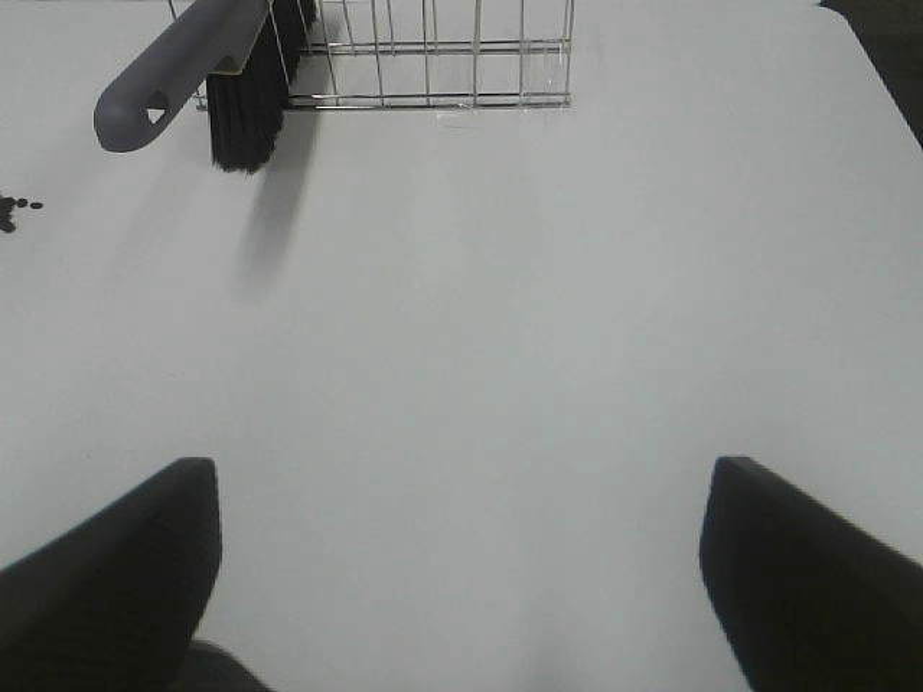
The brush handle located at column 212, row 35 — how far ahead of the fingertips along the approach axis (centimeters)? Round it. 37 cm
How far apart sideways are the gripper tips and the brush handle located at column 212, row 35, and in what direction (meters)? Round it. left by 0.14 m
